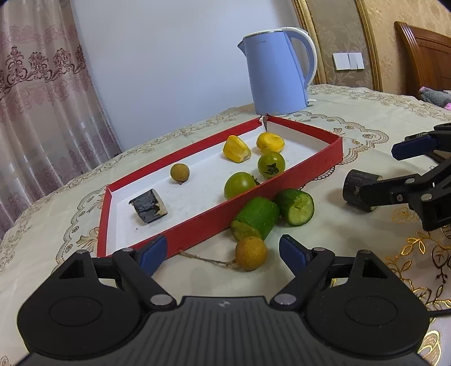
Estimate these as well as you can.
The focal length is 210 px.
1. Do you think the small longan is narrow enough for the gripper fingers if they open to 14 millimetres?
no
2. Which horizontal direction in the frame leads the blue kettle to the small longan?
left
3. If the red tray seen at x=197, y=225 were picked up and set down at the blue kettle, which way would it have moved across the image: left or right?
right
4. If the blue kettle were pushed to the red tray seen at x=197, y=225, would it move closer to the viewer or farther from the viewer?
closer
5. Is the red tray seen at x=197, y=225 supposed to come closer to the camera or go farther from the camera to get to the small longan?
farther
6. With respect to the picture, does the blue kettle head down or up to reach the small longan?
down
7. On screen, relative to the red tray seen at x=197, y=225, is the blue kettle up or down?
up
